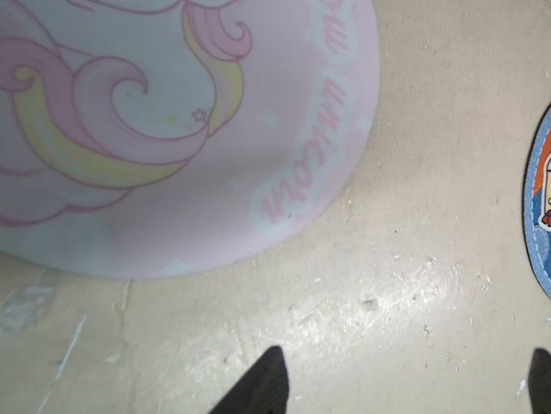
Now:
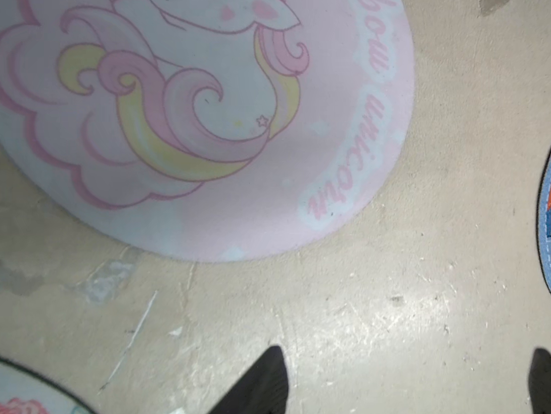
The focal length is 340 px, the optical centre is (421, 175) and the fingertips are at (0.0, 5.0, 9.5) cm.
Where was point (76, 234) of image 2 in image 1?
out of view
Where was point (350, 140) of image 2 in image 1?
[306, 132]
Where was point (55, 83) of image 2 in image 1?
out of view
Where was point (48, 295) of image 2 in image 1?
out of view
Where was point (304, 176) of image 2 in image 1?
[254, 175]
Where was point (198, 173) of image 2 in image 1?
[124, 179]
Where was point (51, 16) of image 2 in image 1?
out of view
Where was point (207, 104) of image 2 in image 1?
[129, 98]
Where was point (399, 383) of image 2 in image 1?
[377, 391]
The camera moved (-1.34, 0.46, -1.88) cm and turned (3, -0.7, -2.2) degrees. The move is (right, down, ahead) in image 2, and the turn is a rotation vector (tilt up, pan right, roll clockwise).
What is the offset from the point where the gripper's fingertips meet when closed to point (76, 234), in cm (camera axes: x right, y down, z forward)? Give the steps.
Match in image 1: out of view, so can't triangulate
Depth by eye ≈ 13.2 cm
Right of the camera = (x − centre x) × depth / focal length = (76 − 421) × 13.2 / 340 = -13.4 cm
Down from the camera = (y − centre y) × depth / focal length = (234 − 175) × 13.2 / 340 = 2.3 cm
From the fingertips = (right, down, depth) − fingertips = (-13.4, 2.3, 13.2) − (0.0, 5.0, 9.5) = (-13.4, -2.7, 3.7) cm
Between the fingers? no
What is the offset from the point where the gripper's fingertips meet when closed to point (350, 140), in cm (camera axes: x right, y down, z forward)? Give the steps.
Match in image 1: (306, 132)
Lens distortion: small
With the camera's turn undone = (306, 132) rotated by (-3, 0.7, 2.2) degrees = (313, 146)
Disparity in x = 313 − 350 = -37 px
Pixels from centre = 313 − 421 = -108 px
Depth = (focal length × move right − pixels from centre × move ahead) / disparity = (340 × (-1.34) − (-108) × (-1.88)) / (-37) = (-455.6 − 203.04) / (-37) = -658.64 / (-37) = 17.8 cm
Right of the camera = (x − centre x) × depth / focal length = (350 − 421) × 17.8 / 340 = -3.7 cm
Down from the camera = (y − centre y) × depth / focal length = (140 − 175) × 17.8 / 340 = -1.8 cm
From the fingertips = (right, down, depth) − fingertips = (-3.7, -1.8, 17.8) − (0.0, 5.0, 9.5) = (-3.7, -6.8, 8.3) cm
Between the fingers? no
